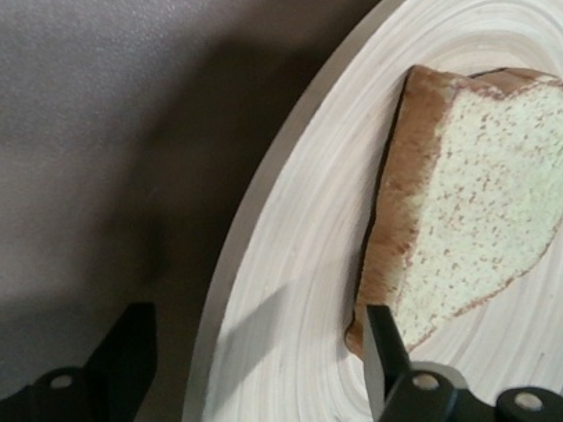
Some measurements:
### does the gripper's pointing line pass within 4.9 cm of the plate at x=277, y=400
yes

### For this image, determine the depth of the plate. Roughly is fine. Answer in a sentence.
The camera sees the plate at a depth of 17 cm.

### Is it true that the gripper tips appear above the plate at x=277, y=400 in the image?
Yes.

